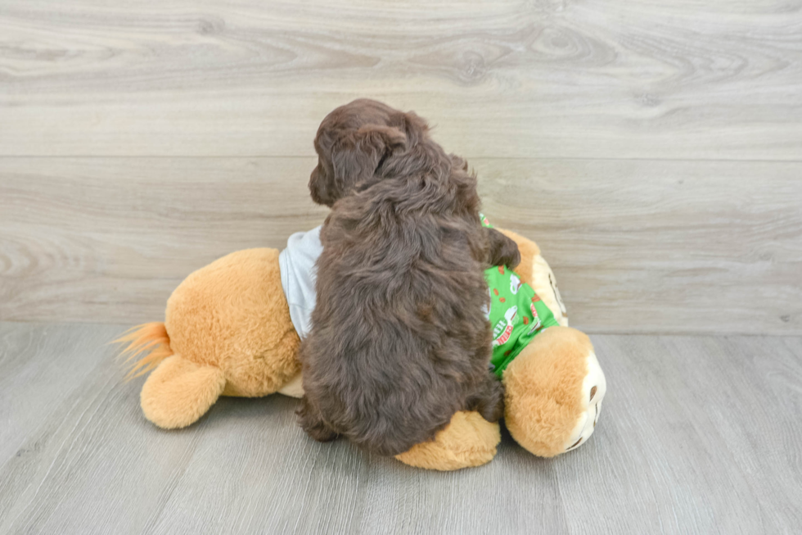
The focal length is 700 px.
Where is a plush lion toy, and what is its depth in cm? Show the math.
Position in the image: (267, 341)
Opposite edges: (116, 341), (604, 380)
Apparent span = sqrt((604 - 116)^2 + (380 - 341)^2) = 490 px
True span ≈ 41.0 cm
Distance = focal length * true span / apparent span = 700 * 41.0 / 490 = 58.6 cm
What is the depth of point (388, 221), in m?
0.481
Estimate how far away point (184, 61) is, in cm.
63.9
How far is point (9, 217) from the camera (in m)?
0.708
